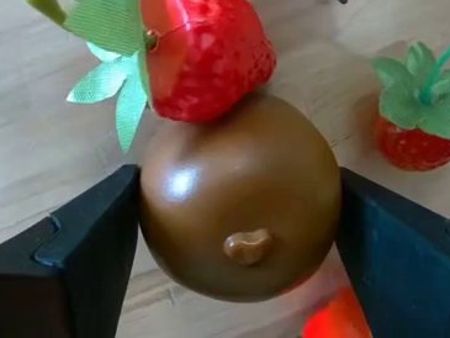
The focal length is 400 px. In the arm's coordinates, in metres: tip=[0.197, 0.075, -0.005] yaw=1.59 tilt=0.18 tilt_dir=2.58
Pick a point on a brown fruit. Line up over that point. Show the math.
Brown fruit: pixel (241, 196)
Where the gripper would land: (231, 188)
Gap right in the picture ≈ -0.004 m
Gap up in the picture ≈ 0.009 m
Picture right, in the arm's axes = (cos(yaw), sin(yaw)) = (cos(1.59), sin(1.59)) = (-0.019, 1.000)
Picture up, in the arm's axes = (-sin(yaw), cos(yaw)) = (-1.000, -0.019)
Move = gap right * picture right + gap up * picture up = -0.004 * (-0.019, 1.000) + 0.009 * (-1.000, -0.019) = (-0.009, -0.004) m
Target = tip + move = (0.197, 0.075) + (-0.009, -0.004) = (0.188, 0.071) m
Length of the move = sqrt((-0.009)^2 + (-0.004)^2) = 0.010 m
Already lined up (within 0.02 m)? 0.010 < 0.02, so yes
